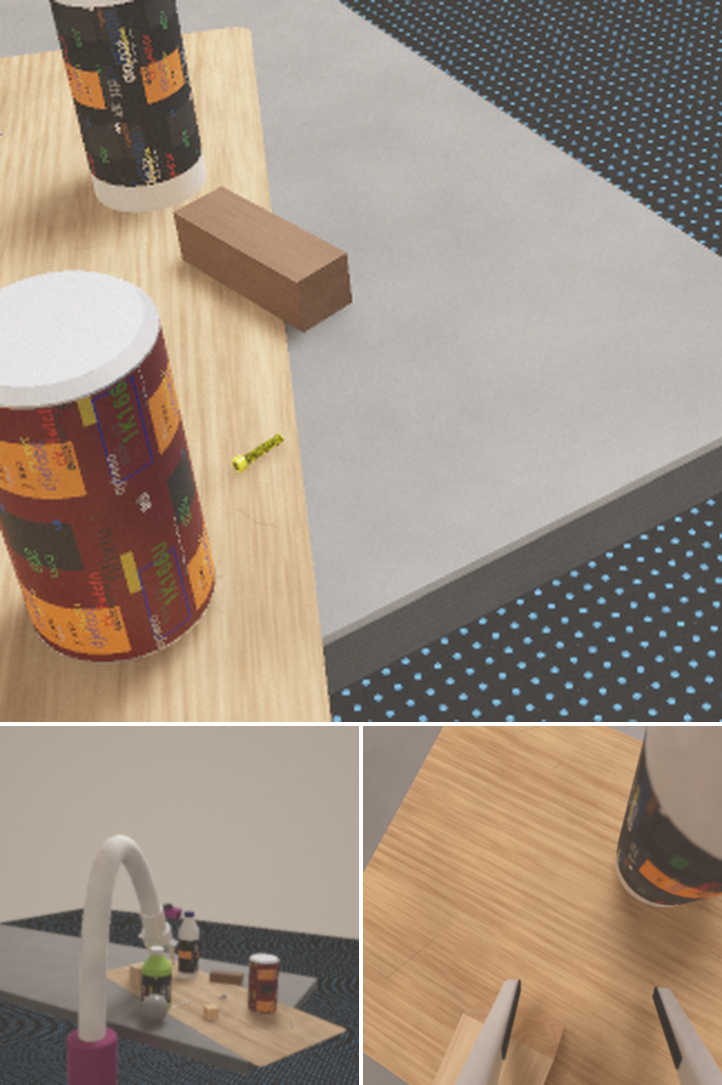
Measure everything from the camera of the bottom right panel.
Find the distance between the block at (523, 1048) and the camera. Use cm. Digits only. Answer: 12.6
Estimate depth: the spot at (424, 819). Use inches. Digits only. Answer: 7.7
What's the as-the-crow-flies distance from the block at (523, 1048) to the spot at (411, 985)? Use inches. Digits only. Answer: 3.9
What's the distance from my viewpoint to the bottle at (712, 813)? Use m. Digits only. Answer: 0.045
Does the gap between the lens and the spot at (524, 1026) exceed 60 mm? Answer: yes
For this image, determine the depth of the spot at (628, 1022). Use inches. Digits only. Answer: 6.3
